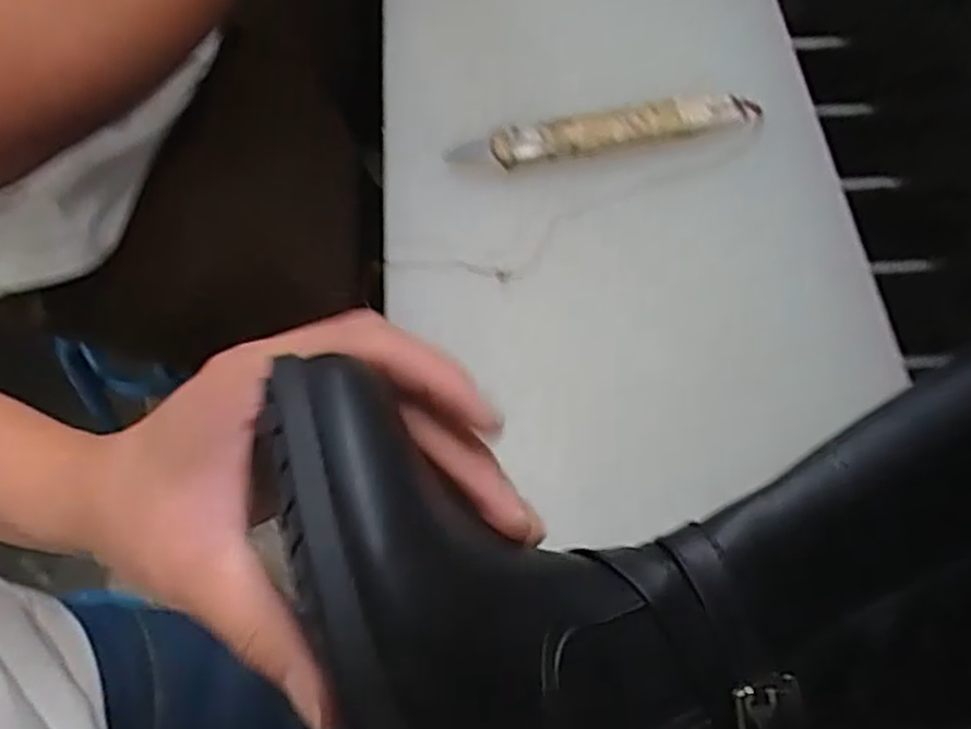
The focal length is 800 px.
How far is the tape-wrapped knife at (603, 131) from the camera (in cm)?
43.2
